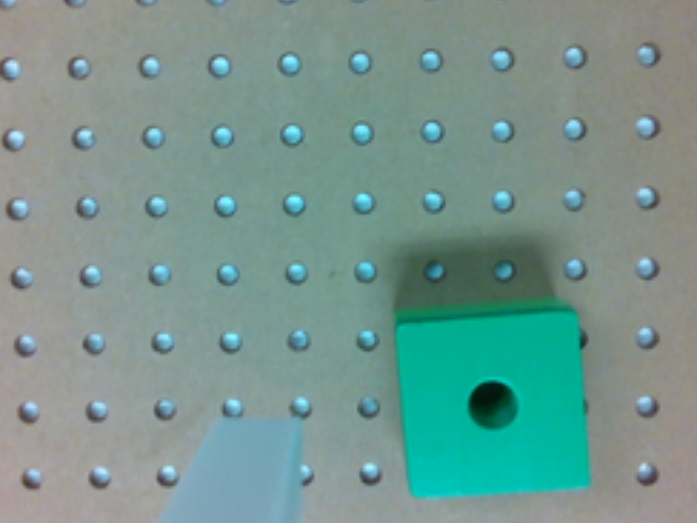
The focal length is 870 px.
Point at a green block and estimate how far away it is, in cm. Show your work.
Pixel: (489, 370)
Endpoints: (485, 304), (499, 492)
Apparent size = √((499 − 485)² + (492 − 304)²) = 189 px
True size ≈ 6.2 cm
Depth = focal length × true size / apparent size = 870 × 6.2 / 189 = 28.5 cm
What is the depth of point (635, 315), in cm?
31.8
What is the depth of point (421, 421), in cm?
29.2
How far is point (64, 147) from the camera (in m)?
0.32
